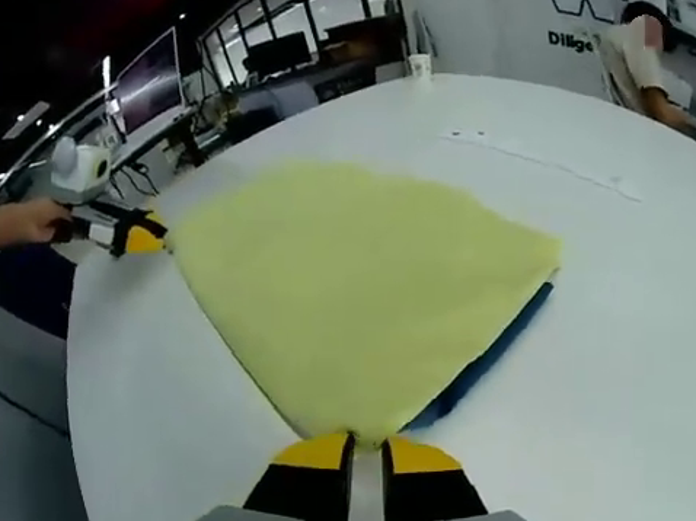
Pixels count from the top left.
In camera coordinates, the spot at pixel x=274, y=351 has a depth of 18.5 cm.
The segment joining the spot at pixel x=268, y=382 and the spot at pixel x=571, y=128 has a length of 56.0 cm.
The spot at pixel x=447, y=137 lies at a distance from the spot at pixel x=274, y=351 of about 36.5 cm.
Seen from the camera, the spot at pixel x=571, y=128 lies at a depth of 38.3 cm.
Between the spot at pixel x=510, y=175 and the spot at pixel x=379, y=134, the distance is 22.7 cm.
